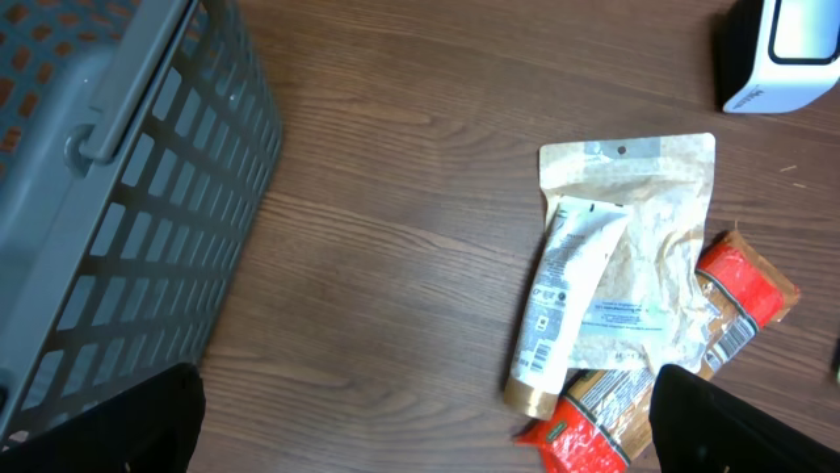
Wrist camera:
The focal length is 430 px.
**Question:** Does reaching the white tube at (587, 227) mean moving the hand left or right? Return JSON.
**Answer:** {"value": "right"}

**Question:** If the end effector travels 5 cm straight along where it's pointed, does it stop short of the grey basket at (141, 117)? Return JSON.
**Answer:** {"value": true}

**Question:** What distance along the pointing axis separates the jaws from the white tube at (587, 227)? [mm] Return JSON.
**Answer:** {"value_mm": 299}

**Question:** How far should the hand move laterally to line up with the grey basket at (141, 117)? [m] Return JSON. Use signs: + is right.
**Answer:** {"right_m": -0.123}

